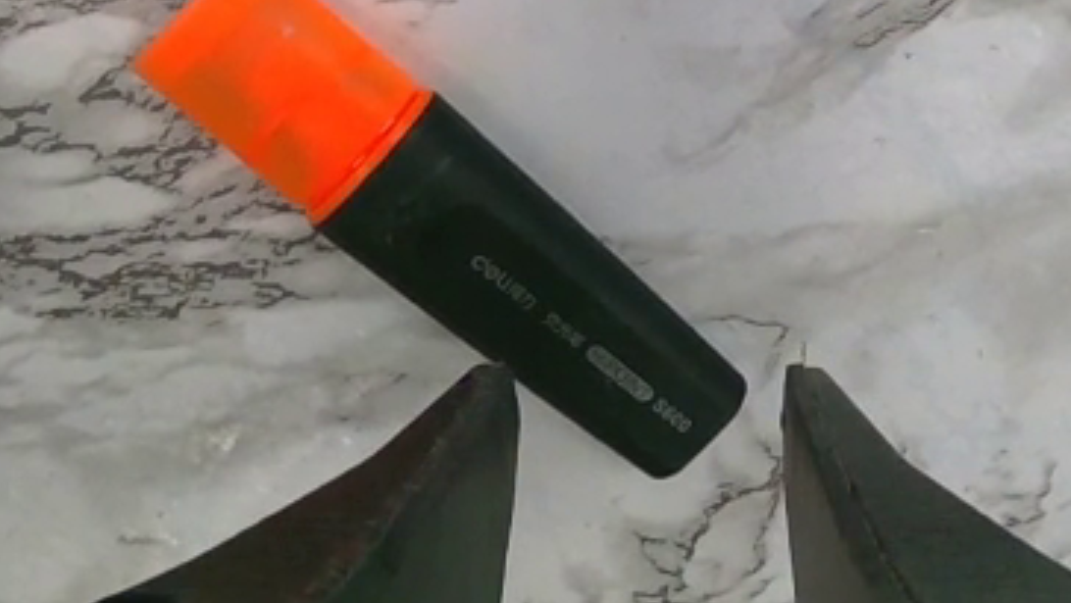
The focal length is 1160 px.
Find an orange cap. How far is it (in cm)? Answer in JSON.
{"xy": [260, 63], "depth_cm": 16.1}
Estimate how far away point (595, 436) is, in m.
0.195
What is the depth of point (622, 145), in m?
0.191
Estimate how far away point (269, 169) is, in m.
0.168
